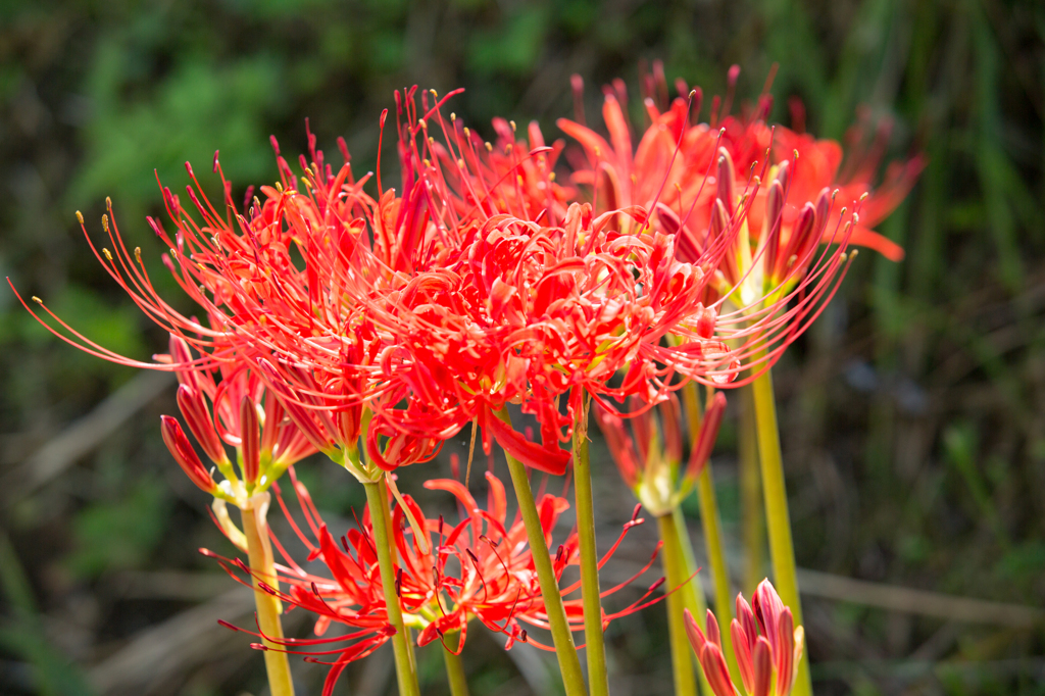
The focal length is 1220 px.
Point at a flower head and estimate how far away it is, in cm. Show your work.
Location: (744, 205)
Endpoints: (562, 120), (895, 258)
Size in pixels = √((895 - 562)² + (258 - 120)²) = 360 px
True size ≈ 15.8 cm
Depth = focal length × true size / size in pixels = 1220 × 15.8 / 360 = 53.5 cm
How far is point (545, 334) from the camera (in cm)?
40.4
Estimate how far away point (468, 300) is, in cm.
42.3
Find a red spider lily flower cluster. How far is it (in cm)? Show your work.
Location: (511, 270)
Endpoints: (59, 334), (906, 189)
Size in pixels = √((906 - 59)² + (334 - 189)²) = 859 px
True size ≈ 31.0 cm
Depth = focal length × true size / size in pixels = 1220 × 31.0 / 859 = 44.0 cm
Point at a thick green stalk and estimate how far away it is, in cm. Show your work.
Location: (711, 534)
Endpoints: (691, 382), (735, 683)
Size in pixels = √((735 - 691)² + (683 - 382)²) = 304 px
True size ≈ 13.0 cm
Depth = focal length × true size / size in pixels = 1220 × 13.0 / 304 = 52.2 cm
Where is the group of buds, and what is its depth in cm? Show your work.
Location: (659, 449)
Endpoints: (614, 461), (716, 434)
Size in pixels = √((716 - 614)² + (461 - 434)²) = 106 px
True size ≈ 4.5 cm
Depth = focal length × true size / size in pixels = 1220 × 4.5 / 106 = 51.8 cm
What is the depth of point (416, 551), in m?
0.457
